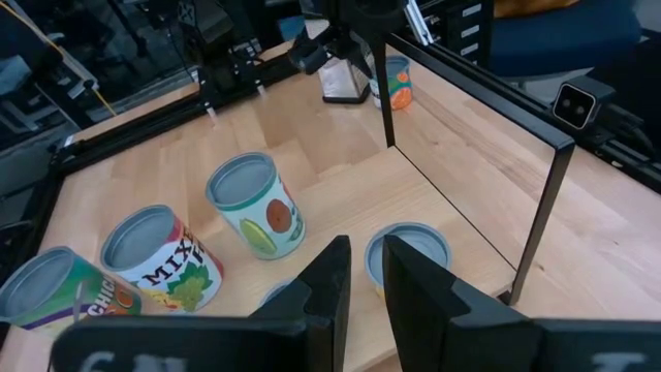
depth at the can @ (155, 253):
25.5 cm
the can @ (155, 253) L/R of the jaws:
left
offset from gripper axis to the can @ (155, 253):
left by 14.7 cm, down by 7.8 cm
